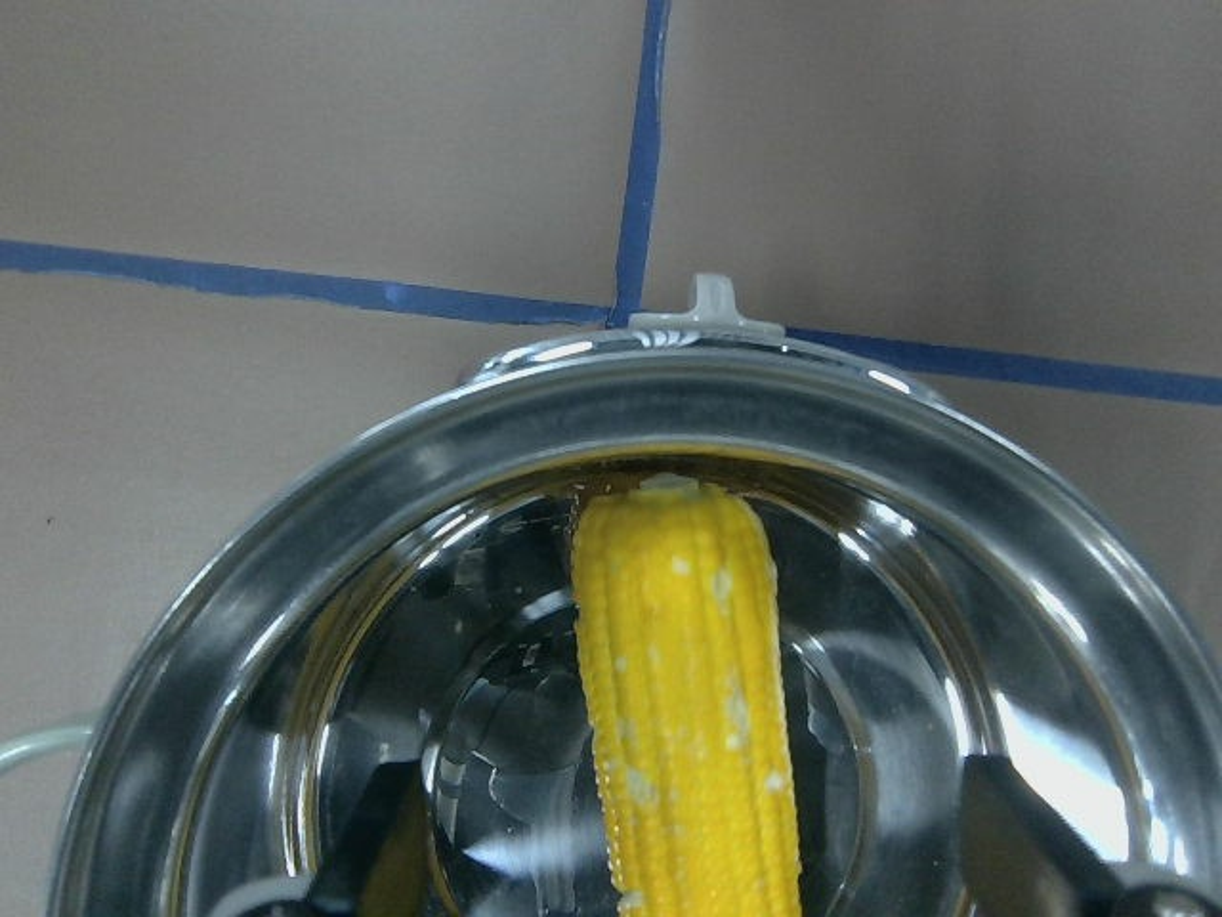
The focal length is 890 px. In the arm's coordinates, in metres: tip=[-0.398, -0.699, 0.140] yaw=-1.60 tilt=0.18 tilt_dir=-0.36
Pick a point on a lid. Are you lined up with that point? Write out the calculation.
Lid: at (193, 788)
Where the gripper would land: (662, 726)
Offset right in the image ≈ -0.095 m
Offset up in the image ≈ -0.004 m
Image right, in the arm's axes = (cos(yaw), sin(yaw)) = (cos(-1.60), sin(-1.60)) = (-0.029, -1.000)
Image up, in the arm's axes = (-sin(yaw), cos(yaw)) = (1.000, -0.029)
Move = offset right · image right + offset up · image up = -0.095 · (-0.029, -1.000) + (-0.004) · (1.000, -0.029) = (-0.001, 0.095) m
New position = tip + move = (-0.398, -0.699) + (-0.001, 0.095) = (-0.399, -0.604) m
Distance to move = √((-0.001)² + 0.095²) = 0.095 m
Lined up (within 0.02 m)? 0.095 ≥ 0.02, so no
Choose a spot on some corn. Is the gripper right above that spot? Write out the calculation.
Corn: at (673, 564)
Where the gripper would land: (662, 726)
Offset right in the image ≈ 0.002 m
Offset up in the image ≈ 0.037 m
Image right, in the arm's axes = (cos(yaw), sin(yaw)) = (cos(-1.60), sin(-1.60)) = (-0.029, -1.000)
Image up, in the arm's axes = (-sin(yaw), cos(yaw)) = (1.000, -0.029)
Move = offset right · image right + offset up · image up = 0.002 · (-0.029, -1.000) + 0.037 · (1.000, -0.029) = (0.037, -0.003) m
New position = tip + move = (-0.398, -0.699) + (0.037, -0.003) = (-0.361, -0.702) m
Distance to move = √(0.037² + (-0.003)²) = 0.037 m
Lined up (within 0.02 m)? 0.037 ≥ 0.02, so no
